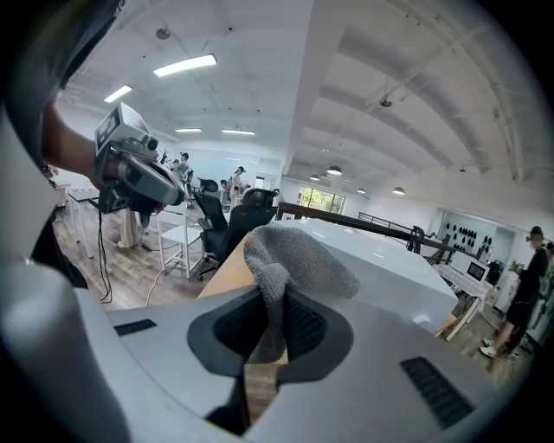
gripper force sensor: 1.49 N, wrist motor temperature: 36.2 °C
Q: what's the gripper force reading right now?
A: 1.49 N
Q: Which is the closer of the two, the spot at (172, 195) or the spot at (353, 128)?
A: spot at (172, 195)
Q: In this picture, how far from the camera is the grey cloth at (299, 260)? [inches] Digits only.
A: 4.4
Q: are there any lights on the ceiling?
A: yes, several
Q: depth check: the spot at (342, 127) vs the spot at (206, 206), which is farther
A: spot at (342, 127)
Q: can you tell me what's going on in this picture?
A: a gripper is holding a grey cloth by a white surface in a bright, open room with desks, office chairs and a few people in the background.
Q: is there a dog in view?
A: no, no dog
